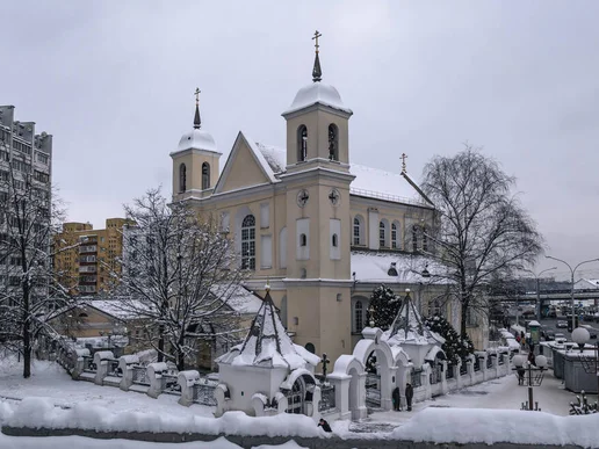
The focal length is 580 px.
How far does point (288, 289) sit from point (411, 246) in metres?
13.2

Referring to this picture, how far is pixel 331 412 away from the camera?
19514mm

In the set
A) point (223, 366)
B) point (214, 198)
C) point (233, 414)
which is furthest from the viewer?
point (214, 198)

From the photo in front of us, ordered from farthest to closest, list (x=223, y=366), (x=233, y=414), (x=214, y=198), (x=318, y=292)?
(x=214, y=198) > (x=318, y=292) > (x=223, y=366) > (x=233, y=414)

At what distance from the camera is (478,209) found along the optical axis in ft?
98.6

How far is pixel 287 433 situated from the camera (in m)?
8.93

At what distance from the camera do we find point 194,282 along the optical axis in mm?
26773

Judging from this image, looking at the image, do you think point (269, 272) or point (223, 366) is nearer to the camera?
point (223, 366)

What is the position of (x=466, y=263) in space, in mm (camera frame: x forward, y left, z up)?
(30938, -8888, -2106)

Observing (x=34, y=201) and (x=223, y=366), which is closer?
(x=223, y=366)

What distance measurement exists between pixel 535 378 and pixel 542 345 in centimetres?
1037

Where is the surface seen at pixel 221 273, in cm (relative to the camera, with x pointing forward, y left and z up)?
(2996, 401, -250)

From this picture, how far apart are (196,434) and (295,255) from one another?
22840mm

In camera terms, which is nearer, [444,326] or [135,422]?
[135,422]

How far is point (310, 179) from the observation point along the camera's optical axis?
103 ft

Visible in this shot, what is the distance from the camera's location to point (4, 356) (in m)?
27.9

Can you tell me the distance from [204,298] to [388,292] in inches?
382

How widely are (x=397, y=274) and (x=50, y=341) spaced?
19.6m

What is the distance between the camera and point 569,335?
5614 cm

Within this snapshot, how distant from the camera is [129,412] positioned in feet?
31.5

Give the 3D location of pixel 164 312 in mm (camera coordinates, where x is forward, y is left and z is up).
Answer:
(25686, 5926, -3868)

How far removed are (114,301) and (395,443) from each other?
27.7 m

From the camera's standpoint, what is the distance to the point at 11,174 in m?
25.9
